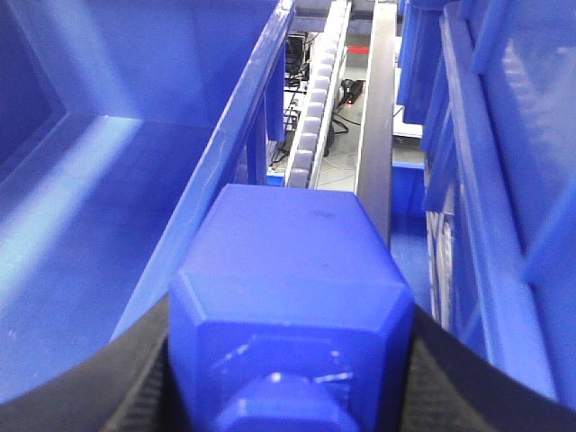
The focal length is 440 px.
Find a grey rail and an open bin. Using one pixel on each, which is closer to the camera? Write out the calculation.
Grey rail: at (378, 108), depth ≈ 58.3 cm
Open bin: at (91, 180), depth ≈ 51.0 cm
Compare the depths: 51.0 < 58.3
Answer: open bin
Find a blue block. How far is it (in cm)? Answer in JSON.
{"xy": [288, 244], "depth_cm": 10.2}
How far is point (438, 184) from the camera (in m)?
0.42
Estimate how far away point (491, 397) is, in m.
0.07
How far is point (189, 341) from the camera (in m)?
0.08
